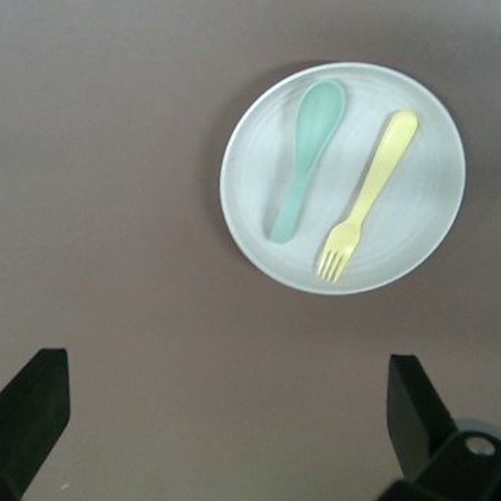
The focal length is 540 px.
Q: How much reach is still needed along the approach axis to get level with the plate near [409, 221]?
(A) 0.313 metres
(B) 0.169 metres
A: (A)
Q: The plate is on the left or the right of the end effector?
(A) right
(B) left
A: (A)
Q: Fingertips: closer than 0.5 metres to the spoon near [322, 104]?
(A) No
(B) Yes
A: (B)
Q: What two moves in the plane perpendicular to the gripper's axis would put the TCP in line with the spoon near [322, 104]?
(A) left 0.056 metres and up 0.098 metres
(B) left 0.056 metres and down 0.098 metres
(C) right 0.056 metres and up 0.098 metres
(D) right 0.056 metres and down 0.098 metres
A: (C)
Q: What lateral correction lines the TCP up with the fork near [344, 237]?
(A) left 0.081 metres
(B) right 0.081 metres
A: (B)
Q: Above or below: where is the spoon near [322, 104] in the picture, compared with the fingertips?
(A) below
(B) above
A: (B)
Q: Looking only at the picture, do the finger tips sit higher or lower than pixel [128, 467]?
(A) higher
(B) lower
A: (A)
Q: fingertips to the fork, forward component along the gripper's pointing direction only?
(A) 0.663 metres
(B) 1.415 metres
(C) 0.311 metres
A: (C)
